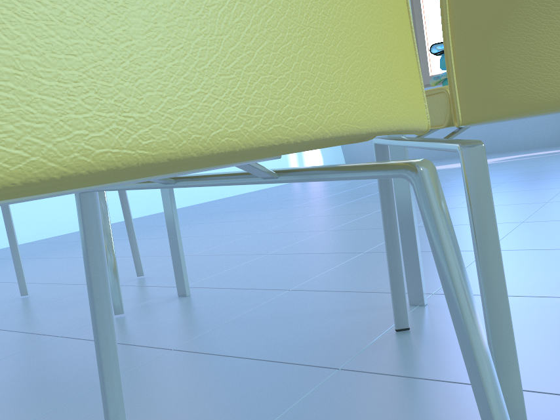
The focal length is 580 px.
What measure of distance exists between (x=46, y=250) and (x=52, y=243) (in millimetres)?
325

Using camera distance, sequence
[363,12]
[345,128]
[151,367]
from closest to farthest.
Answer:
1. [345,128]
2. [363,12]
3. [151,367]

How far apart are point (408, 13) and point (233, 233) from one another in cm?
221

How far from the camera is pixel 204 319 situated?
48.9 inches

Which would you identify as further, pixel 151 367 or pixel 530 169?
pixel 530 169

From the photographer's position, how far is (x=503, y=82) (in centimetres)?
54

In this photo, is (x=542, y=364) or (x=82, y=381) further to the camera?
(x=82, y=381)

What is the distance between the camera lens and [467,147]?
1.80 feet

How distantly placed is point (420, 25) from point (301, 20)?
5826 millimetres

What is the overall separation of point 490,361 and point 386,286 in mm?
926

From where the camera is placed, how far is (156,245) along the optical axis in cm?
251

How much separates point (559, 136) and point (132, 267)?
169 inches

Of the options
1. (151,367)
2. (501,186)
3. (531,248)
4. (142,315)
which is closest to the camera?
(151,367)

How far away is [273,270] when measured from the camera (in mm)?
1632

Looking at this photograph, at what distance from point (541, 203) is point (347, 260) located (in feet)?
3.05

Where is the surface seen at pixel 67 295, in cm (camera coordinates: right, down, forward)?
(-62, 25, 171)

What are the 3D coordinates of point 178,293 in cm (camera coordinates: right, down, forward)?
(-26, 21, 149)

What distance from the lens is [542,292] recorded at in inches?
42.6

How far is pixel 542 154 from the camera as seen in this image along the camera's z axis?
174 inches

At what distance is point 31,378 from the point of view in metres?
1.03

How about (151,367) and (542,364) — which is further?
(151,367)

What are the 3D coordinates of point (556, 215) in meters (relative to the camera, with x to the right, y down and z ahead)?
(0.87, 0.02, 1.83)

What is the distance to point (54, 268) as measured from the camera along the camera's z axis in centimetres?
230
